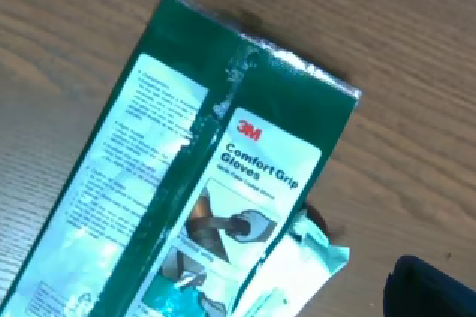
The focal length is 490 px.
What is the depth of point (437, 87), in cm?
33.3
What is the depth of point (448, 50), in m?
0.33
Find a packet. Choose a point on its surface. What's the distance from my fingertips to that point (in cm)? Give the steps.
Where the fingertips would meet: at (175, 283), depth ≈ 9.5 cm
Packet: at (222, 123), depth ≈ 29.9 cm
Forward = object depth − fingertip depth = 29.9 − 9.5 = 20.4 cm
Right of the fingertips ≈ 2.7 cm
Down from the fingertips ≈ -2.7 cm
Straight-line distance = √(forward² + right² + down²) = √(20.4² + 2.7² + (-2.7)²) = 20.8 cm
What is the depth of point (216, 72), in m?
0.30
